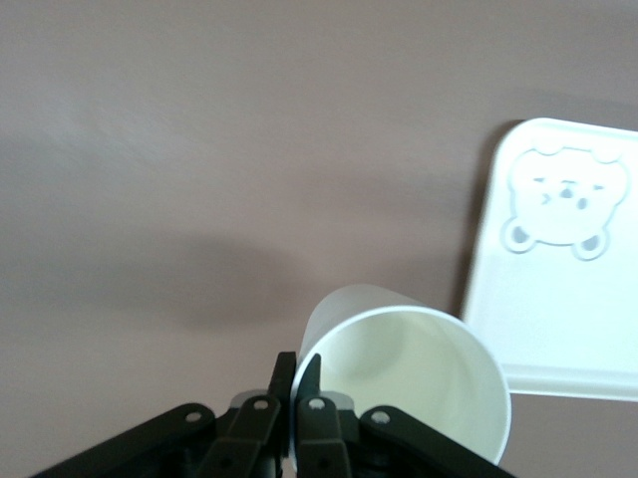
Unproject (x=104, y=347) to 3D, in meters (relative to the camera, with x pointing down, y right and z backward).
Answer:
(0.081, -0.169, -0.297)

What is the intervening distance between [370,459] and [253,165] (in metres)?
0.218

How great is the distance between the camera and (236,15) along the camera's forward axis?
0.856 feet

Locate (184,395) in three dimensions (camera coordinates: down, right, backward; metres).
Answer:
(0.123, -0.111, -0.311)

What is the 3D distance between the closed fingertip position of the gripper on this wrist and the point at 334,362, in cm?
5.4

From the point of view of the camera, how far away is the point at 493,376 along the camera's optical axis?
0.497ft

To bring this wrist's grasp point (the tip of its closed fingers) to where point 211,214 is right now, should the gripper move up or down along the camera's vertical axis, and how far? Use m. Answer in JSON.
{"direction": "up", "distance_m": 0.083}

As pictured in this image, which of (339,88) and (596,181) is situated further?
(596,181)

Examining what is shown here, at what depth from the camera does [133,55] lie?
0.260 metres

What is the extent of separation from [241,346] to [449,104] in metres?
0.244

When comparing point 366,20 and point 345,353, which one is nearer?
point 345,353

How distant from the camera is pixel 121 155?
0.272 metres

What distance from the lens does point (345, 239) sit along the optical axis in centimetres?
29.7

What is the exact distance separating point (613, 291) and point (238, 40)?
35.7 cm

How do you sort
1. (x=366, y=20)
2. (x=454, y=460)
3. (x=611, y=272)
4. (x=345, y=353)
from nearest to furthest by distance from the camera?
(x=454, y=460) < (x=345, y=353) < (x=366, y=20) < (x=611, y=272)

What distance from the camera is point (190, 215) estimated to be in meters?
0.284

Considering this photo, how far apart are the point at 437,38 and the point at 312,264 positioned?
0.188m

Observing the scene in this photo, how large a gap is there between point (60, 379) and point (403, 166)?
0.312 metres

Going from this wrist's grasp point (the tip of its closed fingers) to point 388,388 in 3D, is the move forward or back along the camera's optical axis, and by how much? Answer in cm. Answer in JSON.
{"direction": "forward", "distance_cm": 4.5}

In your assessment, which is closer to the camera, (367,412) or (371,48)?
(367,412)

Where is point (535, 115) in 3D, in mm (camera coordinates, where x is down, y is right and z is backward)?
(-98, 162, -291)

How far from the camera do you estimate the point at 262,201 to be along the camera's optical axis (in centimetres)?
28.6

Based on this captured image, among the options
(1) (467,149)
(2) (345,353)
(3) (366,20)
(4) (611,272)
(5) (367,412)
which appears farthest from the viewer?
(4) (611,272)

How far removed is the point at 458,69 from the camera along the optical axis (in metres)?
0.280

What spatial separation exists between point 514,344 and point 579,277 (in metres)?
0.077

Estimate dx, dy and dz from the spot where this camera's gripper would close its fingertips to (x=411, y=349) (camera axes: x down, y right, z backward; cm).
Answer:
(-0.5, 5.8, -4.4)

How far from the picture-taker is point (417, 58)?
27.6cm
